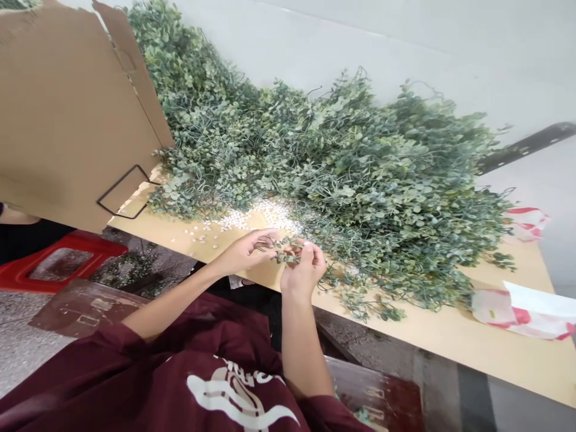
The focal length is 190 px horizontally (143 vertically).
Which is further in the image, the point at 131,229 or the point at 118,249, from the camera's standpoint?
the point at 118,249

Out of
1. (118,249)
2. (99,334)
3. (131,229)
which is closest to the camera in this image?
(99,334)

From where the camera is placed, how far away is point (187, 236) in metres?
0.414

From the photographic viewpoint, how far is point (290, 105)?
0.507 meters

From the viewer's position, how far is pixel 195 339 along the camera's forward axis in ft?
1.139

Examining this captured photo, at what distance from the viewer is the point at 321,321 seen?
116.9cm

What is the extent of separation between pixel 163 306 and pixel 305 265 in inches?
10.33

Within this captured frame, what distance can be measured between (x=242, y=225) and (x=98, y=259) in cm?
94.3

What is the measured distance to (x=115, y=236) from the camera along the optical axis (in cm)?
98.8

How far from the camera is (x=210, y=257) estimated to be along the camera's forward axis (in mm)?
404

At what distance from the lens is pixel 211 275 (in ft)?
1.042

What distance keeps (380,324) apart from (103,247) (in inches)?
48.19

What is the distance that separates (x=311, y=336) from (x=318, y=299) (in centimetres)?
11.2

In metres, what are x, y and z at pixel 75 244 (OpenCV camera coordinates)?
(-0.946, 0.172, 0.671)

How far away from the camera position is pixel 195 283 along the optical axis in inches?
12.15

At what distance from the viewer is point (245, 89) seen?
0.501m

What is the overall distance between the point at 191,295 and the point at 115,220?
0.312m

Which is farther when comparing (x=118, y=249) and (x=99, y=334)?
(x=118, y=249)

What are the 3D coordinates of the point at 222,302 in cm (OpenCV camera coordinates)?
(-17.6, 30.4, 47.7)

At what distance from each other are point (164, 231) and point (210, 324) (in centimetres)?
30.4

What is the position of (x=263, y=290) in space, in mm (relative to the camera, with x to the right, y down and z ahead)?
(-75, 290, 551)

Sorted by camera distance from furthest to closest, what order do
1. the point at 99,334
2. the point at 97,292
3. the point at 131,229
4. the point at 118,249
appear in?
the point at 118,249, the point at 97,292, the point at 131,229, the point at 99,334
